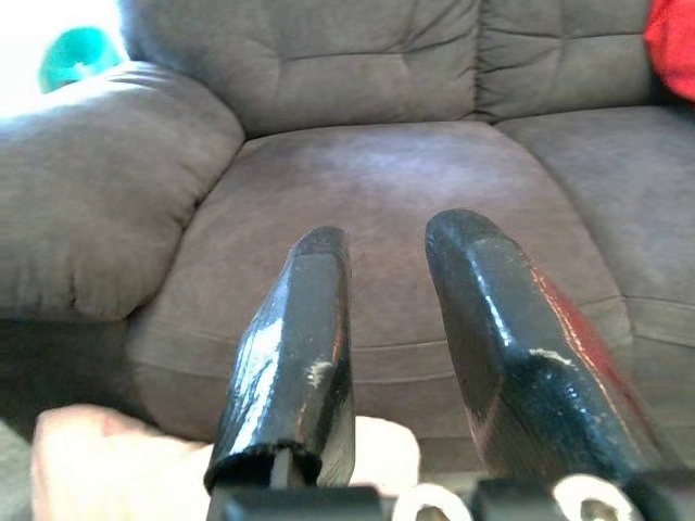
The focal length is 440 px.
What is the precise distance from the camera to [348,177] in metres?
0.57

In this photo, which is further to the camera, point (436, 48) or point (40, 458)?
point (436, 48)

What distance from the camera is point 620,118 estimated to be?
2.451 feet

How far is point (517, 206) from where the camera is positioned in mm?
505

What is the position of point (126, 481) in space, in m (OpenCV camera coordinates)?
(-0.211, 0.223, 0.418)

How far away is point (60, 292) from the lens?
14.49 inches

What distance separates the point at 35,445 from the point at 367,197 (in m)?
0.44

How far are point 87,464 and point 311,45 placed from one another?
706 millimetres

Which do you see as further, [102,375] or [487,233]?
[102,375]

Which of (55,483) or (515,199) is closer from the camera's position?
(55,483)

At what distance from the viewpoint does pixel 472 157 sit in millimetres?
615

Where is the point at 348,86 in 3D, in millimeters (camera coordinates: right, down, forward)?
(4, -300, 802)

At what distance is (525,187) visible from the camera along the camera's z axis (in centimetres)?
54.3

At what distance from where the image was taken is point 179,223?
1.647 feet

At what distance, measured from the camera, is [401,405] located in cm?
44.3

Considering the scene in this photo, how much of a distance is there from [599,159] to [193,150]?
0.56 meters

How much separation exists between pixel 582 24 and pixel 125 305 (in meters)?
0.89

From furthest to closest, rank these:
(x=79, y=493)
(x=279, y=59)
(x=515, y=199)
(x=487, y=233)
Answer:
(x=279, y=59) → (x=515, y=199) → (x=79, y=493) → (x=487, y=233)

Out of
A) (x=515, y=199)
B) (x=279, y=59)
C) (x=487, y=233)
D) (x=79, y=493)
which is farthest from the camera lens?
(x=279, y=59)

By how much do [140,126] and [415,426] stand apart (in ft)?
1.59

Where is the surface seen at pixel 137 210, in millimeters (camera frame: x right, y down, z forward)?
(-211, -41, 443)

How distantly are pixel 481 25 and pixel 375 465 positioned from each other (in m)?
0.78

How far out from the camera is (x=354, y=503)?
0.169 ft
